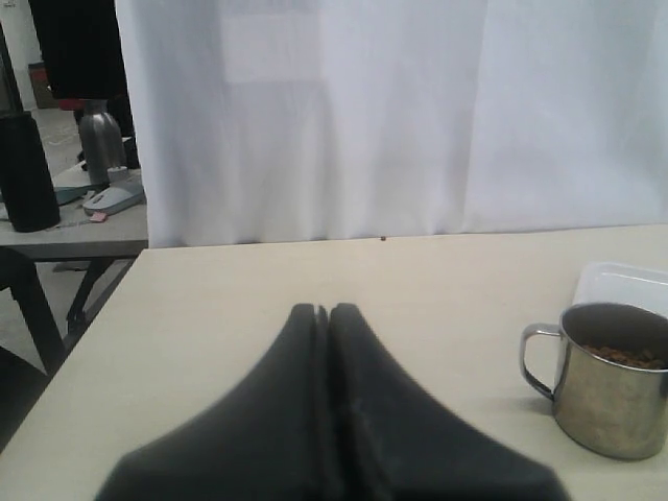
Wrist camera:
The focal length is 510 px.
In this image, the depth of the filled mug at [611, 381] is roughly 0.326 m.
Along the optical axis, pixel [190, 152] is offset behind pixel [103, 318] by 0.098 m.
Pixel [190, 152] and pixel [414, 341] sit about 0.352 m from each other.
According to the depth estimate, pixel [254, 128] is 0.617 m from the camera.
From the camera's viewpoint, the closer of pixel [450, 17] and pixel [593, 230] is pixel [450, 17].
